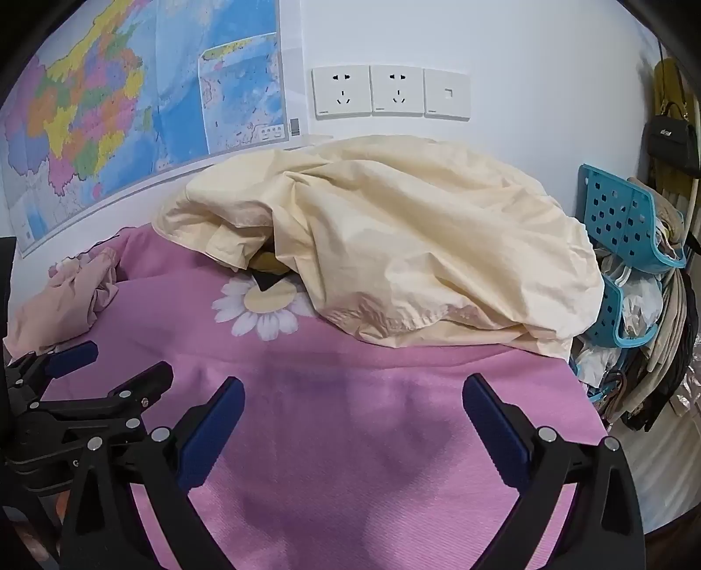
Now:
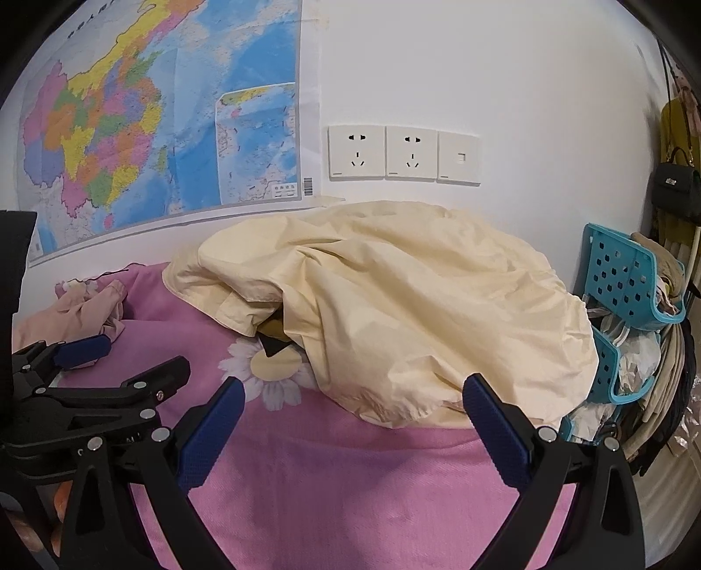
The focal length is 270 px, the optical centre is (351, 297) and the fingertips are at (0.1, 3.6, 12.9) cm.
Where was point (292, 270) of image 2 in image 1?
[281, 194]
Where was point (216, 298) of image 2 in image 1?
[206, 235]
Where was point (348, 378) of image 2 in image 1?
[344, 287]
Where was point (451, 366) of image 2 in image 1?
[454, 265]
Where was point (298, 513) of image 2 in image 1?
[298, 446]
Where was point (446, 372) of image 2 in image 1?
[448, 273]
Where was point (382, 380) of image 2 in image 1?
[380, 282]
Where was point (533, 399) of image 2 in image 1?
[544, 309]
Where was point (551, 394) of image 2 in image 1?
[562, 308]
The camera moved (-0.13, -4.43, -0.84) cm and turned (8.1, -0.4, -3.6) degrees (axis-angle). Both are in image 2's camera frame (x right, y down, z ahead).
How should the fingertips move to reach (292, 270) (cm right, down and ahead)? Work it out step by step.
In image 1: (281, 194)
Lens distortion: too large to triangulate
Depth by eye ~ 27.0 cm
Right of the camera = (x - centre x) * depth / focal length = (292 - 351) * 27.0 / 270 = -5.9 cm
Down from the camera = (y - centre y) * depth / focal length = (270 - 297) * 27.0 / 270 = -2.7 cm
Offset = (right, down, depth) - fingertips = (-5.9, -2.7, 27.0) - (0.1, 3.6, 12.9) = (-6.0, -6.3, 14.1) cm
Would closing now pinch that exact spot? no
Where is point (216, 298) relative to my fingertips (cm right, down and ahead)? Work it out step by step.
In image 1: (206, 235)
Lens distortion: too large to triangulate
Depth by eye ~ 27.8 cm
Right of the camera ~ -15.3 cm
Down from the camera ~ 0.1 cm
Offset = (right, down, depth) - fingertips = (-15.3, 0.1, 27.8) - (0.1, 3.6, 12.9) = (-15.4, -3.5, 14.9) cm
Would closing now pinch that exact spot? no
